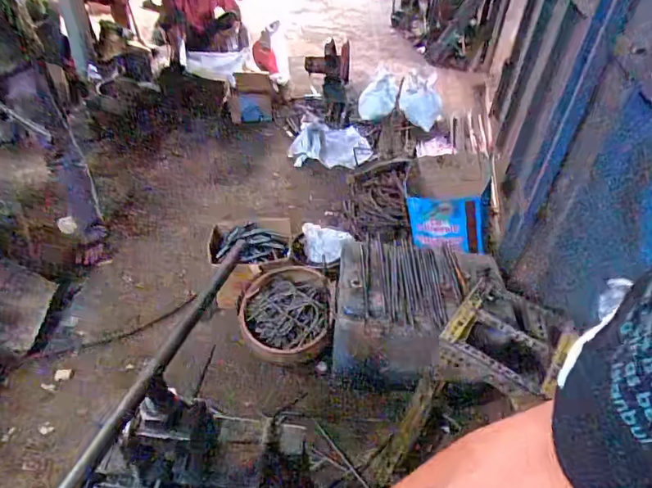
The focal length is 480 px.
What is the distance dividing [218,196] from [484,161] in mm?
1285

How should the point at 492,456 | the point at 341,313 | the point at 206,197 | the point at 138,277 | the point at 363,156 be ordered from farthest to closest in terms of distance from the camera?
1. the point at 363,156
2. the point at 206,197
3. the point at 138,277
4. the point at 341,313
5. the point at 492,456

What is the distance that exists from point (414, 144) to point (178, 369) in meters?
1.80

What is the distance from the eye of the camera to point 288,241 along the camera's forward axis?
6.281ft

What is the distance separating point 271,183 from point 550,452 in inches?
79.70

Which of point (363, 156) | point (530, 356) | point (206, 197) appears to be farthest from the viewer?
point (363, 156)

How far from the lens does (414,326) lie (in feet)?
4.43

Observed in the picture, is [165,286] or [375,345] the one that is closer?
[375,345]

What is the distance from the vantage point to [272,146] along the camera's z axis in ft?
8.95

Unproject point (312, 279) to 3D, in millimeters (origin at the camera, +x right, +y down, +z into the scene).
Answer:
(-47, 124, 1685)

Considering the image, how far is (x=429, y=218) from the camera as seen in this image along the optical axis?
1.81 m

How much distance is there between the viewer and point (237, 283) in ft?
5.47

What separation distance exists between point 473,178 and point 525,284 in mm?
1025

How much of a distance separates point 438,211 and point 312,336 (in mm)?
670

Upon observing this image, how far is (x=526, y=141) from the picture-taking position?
1.54 m

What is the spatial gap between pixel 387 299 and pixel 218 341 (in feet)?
1.89

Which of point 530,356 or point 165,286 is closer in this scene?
point 530,356

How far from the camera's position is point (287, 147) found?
2.81m

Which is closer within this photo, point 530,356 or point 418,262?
point 530,356

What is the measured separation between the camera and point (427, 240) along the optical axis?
183.9cm

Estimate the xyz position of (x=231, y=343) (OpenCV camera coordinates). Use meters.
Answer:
(-0.303, 0.319, 1.544)

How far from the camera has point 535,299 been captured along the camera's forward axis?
3.858 feet

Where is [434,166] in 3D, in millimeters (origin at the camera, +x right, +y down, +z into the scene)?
(478, -341, 2124)
